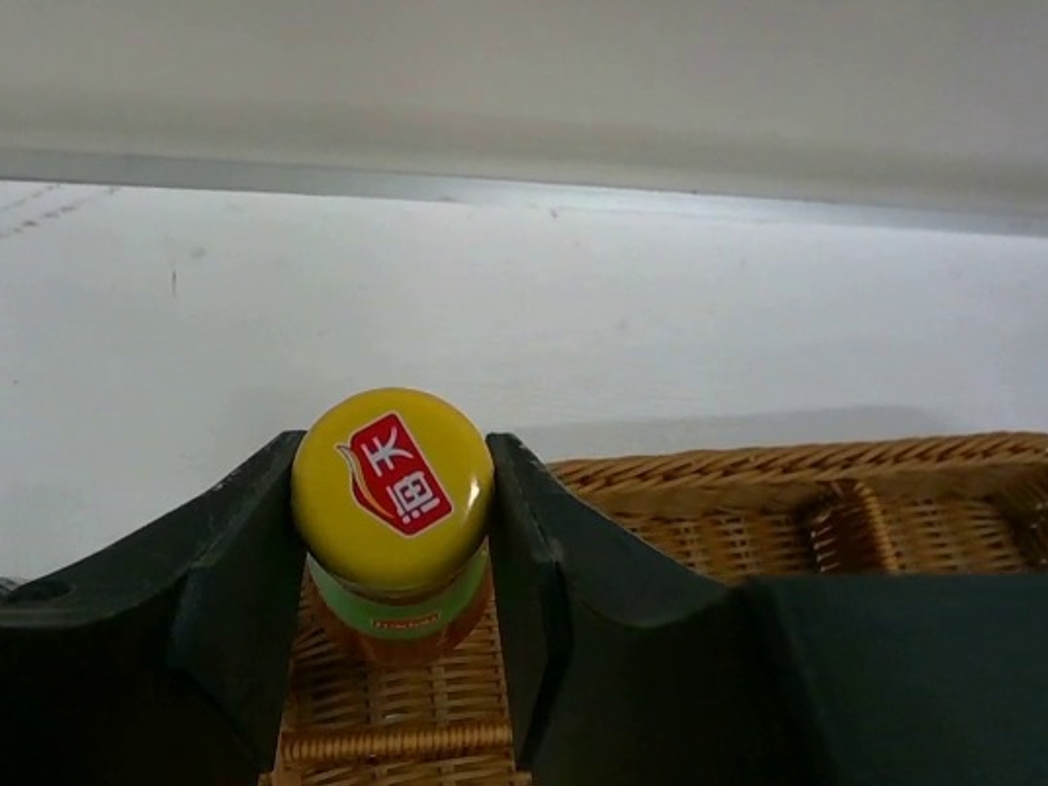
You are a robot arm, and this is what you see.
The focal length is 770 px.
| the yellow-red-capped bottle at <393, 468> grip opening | 1.1 in |
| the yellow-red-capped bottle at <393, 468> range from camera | 4.7 in |
